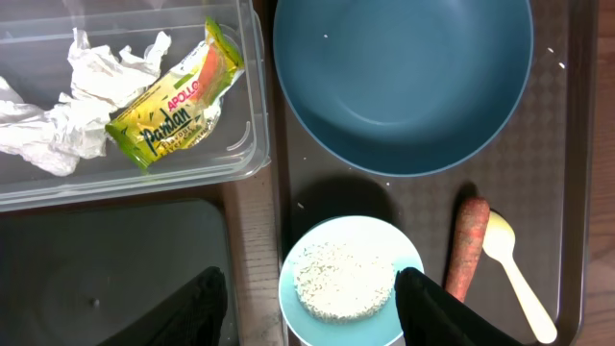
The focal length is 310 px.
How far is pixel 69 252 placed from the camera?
0.276 m

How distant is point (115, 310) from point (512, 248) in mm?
382

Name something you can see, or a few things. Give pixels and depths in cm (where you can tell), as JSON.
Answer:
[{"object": "pale yellow spoon", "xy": [514, 269], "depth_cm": 31.0}, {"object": "orange carrot", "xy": [466, 244], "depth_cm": 28.2}, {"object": "brown serving tray", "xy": [567, 193], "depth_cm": 30.9}, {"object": "dark blue plate", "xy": [404, 77], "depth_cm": 28.2}, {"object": "clear tub", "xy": [145, 178]}, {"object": "yellow-green wrapper", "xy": [178, 100], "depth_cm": 25.7}]

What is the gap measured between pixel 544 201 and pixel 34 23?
1.591 ft

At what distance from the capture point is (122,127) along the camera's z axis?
9.52 inches

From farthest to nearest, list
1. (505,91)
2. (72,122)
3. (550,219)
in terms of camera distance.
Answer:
(550,219)
(505,91)
(72,122)

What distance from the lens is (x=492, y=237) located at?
296 mm

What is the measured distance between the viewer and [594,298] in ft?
1.070

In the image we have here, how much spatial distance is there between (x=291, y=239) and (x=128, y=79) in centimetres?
18.7

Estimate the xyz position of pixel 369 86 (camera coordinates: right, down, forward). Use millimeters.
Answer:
(53, -78, 280)

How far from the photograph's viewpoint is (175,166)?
0.269m

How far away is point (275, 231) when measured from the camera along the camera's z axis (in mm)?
290

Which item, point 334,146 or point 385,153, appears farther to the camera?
point 385,153

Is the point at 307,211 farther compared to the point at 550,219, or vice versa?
the point at 550,219

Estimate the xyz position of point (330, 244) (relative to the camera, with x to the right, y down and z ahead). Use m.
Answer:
(0.018, 0.063, 0.280)

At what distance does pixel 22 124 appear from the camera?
0.230 m

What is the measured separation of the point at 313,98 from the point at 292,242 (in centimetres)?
13.2

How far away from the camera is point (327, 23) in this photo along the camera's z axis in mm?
270
